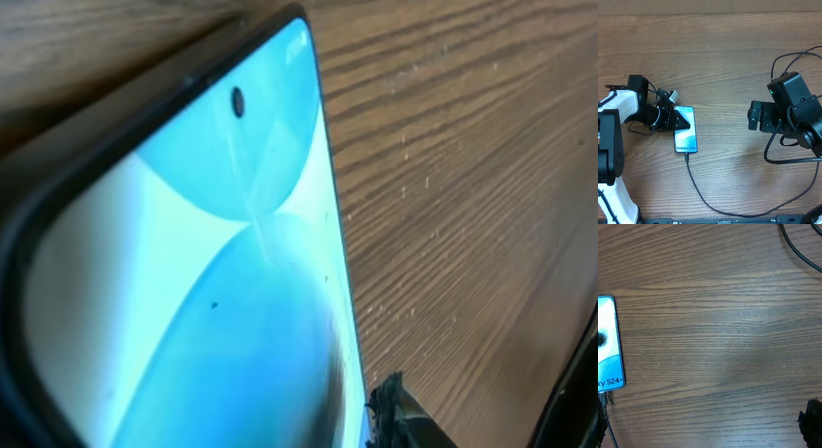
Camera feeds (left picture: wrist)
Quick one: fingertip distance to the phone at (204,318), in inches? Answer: 1.4 inches
